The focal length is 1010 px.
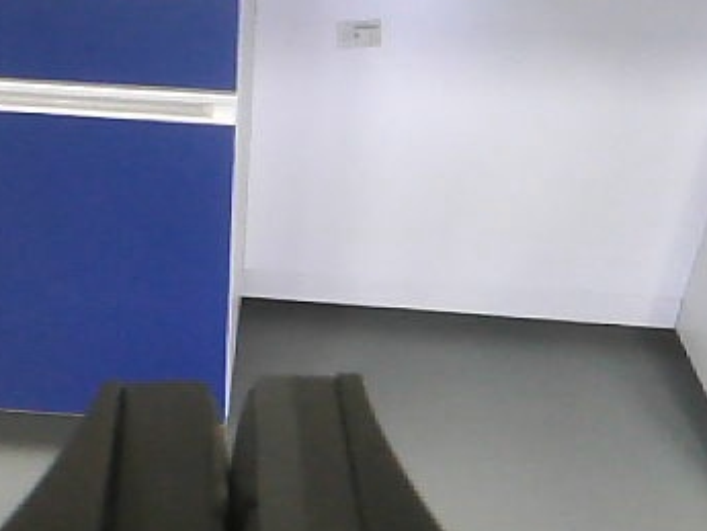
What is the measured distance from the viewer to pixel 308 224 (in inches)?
58.60

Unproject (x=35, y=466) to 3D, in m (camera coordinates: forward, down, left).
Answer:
(1.246, 0.252, 0.394)

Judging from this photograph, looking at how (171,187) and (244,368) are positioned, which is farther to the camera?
(244,368)

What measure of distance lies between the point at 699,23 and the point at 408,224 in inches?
17.98

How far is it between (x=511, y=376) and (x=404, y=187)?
0.986ft

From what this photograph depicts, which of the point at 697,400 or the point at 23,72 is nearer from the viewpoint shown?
the point at 23,72

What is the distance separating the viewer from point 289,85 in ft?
4.450

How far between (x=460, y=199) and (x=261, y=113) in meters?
0.308

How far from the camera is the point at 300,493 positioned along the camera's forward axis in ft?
0.304

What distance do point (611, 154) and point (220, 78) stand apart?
25.23 inches

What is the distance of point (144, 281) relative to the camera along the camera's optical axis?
113.2 centimetres

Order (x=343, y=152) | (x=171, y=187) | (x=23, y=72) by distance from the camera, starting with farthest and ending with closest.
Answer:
(x=343, y=152)
(x=171, y=187)
(x=23, y=72)

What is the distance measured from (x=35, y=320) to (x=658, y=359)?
878 mm

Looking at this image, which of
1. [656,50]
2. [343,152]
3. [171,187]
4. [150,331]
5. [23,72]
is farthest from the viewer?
[343,152]

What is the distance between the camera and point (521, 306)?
5.121ft

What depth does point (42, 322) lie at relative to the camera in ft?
3.810

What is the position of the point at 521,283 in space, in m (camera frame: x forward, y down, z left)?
(1.543, 0.026, -0.245)

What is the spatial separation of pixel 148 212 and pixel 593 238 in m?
0.695

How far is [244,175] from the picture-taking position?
1257 mm

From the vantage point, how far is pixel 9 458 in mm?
1248

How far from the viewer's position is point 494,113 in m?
1.382

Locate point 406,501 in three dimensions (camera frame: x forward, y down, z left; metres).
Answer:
(0.094, 0.021, -0.005)

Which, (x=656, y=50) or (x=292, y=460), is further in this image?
(x=656, y=50)
